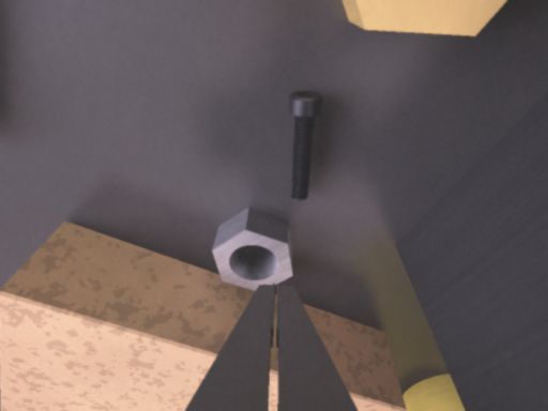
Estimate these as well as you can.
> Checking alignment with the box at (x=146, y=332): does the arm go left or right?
left
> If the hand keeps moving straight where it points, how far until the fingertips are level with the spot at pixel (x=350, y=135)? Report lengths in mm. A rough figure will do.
23
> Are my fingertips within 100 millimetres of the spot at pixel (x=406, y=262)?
Yes
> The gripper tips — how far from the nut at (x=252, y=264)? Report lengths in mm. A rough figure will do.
21
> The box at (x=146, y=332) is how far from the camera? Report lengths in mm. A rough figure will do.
102
